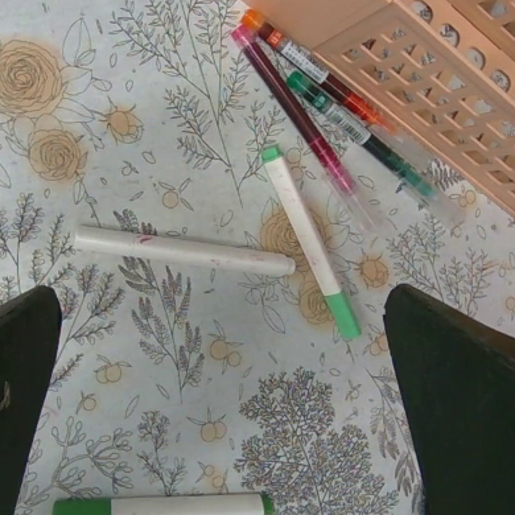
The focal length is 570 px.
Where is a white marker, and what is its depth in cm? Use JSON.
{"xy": [139, 246], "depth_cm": 30.1}
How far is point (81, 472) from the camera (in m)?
0.31
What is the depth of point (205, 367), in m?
0.32
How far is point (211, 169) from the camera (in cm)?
32.0
